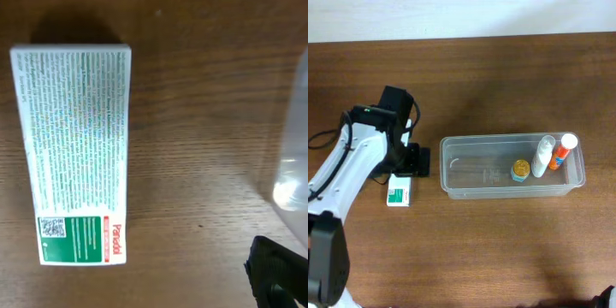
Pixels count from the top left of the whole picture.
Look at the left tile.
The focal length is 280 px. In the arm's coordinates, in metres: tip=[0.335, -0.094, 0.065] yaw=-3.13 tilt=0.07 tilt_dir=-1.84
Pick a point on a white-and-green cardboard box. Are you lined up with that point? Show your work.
White-and-green cardboard box: at (75, 154)
Going straight down, the gripper lands at: (113, 183)
Offset right in the image ≈ -0.019 m
Offset up in the image ≈ 0.016 m
Image right, in the arm's axes = (cos(yaw), sin(yaw)) = (cos(-3.13), sin(-3.13)) = (-1.000, -0.012)
Image up, in the arm's axes = (-sin(yaw), cos(yaw)) = (0.012, -1.000)
Move = offset right × image right + offset up × image up = -0.019 × (-1.000, -0.012) + 0.016 × (0.012, -1.000) = (0.019, -0.016) m
New position = tip + move = (0.335, -0.094) + (0.019, -0.016) = (0.354, -0.110) m
Length of the move = √(0.019² + (-0.016)²) = 0.025 m
Lined up (within 0.02 m)? 0.025 ≥ 0.02, so no
